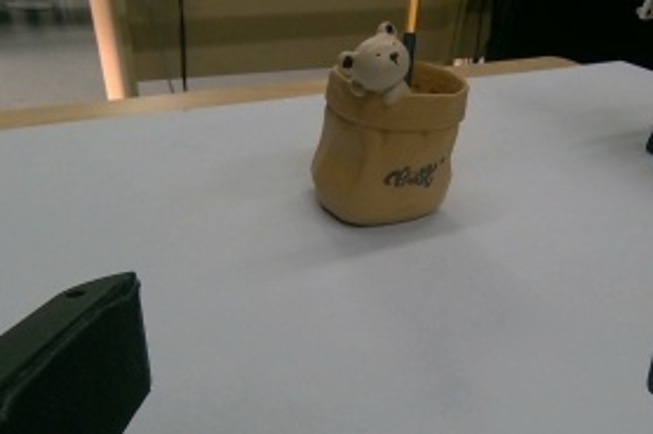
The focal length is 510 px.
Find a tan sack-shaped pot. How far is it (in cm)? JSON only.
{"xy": [381, 167], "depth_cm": 27.4}
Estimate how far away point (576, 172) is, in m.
0.389
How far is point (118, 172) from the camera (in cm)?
32.6
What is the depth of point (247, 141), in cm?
37.9
